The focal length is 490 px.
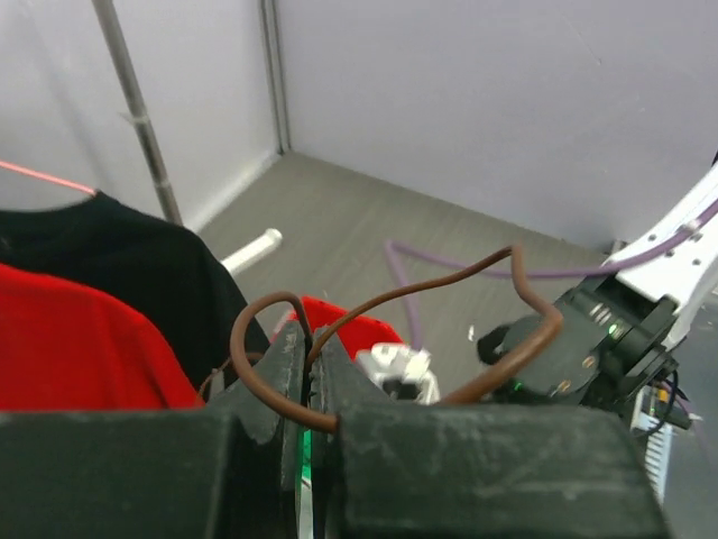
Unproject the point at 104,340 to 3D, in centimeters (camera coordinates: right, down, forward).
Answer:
(-20.8, 5.8, 37.8)

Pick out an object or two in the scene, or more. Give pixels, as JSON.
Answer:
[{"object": "thin brown cable", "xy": [396, 293]}]

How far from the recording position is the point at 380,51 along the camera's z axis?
88.6cm

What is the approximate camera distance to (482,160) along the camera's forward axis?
3.068 feet

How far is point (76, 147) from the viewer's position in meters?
0.673

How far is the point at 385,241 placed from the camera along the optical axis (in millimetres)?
926

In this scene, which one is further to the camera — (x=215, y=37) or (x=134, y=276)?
(x=215, y=37)

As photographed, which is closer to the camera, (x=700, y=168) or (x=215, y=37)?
(x=700, y=168)

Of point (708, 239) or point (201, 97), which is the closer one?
point (708, 239)

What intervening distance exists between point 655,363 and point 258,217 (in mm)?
757

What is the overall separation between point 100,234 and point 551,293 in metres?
0.705

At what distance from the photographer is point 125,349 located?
39.5 centimetres

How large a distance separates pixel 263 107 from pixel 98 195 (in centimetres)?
68.9

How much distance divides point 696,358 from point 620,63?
44.7 cm

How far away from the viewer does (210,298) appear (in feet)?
1.507

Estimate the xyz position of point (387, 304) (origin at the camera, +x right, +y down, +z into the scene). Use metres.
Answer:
(0.046, 0.060, 0.826)

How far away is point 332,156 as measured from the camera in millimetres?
1105

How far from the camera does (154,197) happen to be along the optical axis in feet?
2.779
